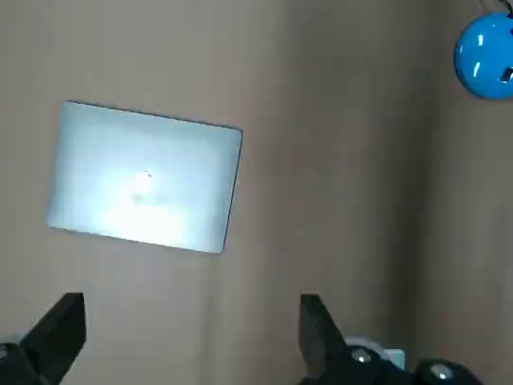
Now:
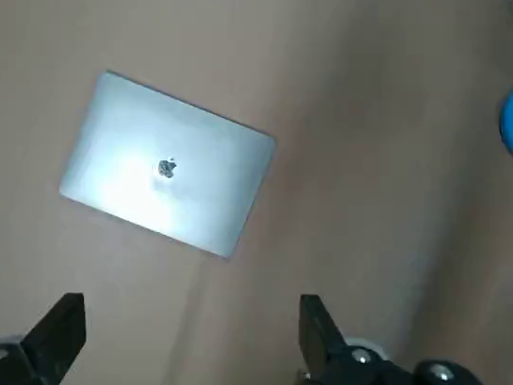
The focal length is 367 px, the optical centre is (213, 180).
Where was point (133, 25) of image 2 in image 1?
[84, 53]
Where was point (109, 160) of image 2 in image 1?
[89, 184]
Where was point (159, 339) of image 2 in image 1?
[172, 343]
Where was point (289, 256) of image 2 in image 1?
[279, 239]
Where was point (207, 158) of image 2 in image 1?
[180, 162]
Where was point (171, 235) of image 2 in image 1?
[159, 242]
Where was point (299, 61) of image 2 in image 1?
[247, 52]
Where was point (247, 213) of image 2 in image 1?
[229, 207]
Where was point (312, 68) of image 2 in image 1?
[261, 56]
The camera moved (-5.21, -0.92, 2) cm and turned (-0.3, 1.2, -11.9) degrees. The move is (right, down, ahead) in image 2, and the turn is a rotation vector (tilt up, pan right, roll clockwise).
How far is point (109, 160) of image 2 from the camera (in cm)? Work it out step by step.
In image 1: (89, 184)
Lens distortion: small
Corrected for the turn = (89, 184) rotated by (0.3, -1.2, 11.9) degrees = (82, 155)
Parallax in x = 82 − 109 = -27 px
Pixels from centre = 82 − 213 = -131 px
Depth = (focal length × move right − pixels from centre × move ahead) ÷ parallax = (367 × (-5.21) − (-131) × 2) ÷ (-27) = (-1912.07 − (-262)) ÷ (-27) = -1650.07 ÷ (-27) = 61.1 cm
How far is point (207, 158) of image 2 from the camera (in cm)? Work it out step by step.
In image 1: (180, 162)
Lens distortion: small
Corrected for the turn = (180, 162) rotated by (0.3, -1.2, 11.9) degrees = (177, 153)
Parallax in x = 177 − 207 = -30 px
Pixels from centre = 177 − 213 = -36 px
Depth = (focal length × move right − pixels from centre × move ahead) ÷ parallax = (367 × (-5.21) − (-36) × 2) ÷ (-30) = (-1912.07 − (-72)) ÷ (-30) = -1840.07 ÷ (-30) = 61.3 cm
